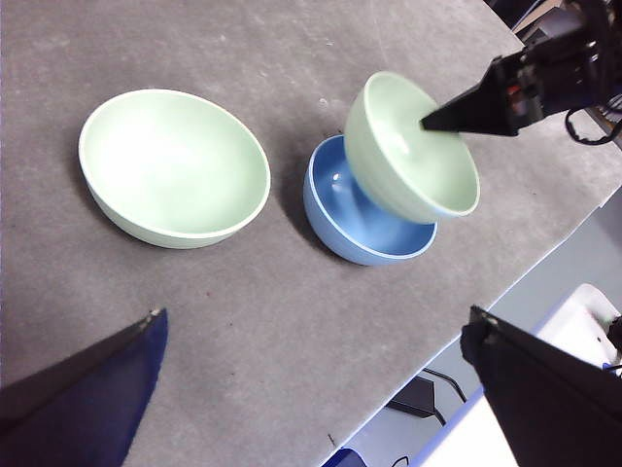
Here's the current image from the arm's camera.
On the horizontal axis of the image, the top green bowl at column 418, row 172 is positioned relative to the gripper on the right.
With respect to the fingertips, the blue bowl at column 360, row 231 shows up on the right side of the frame.
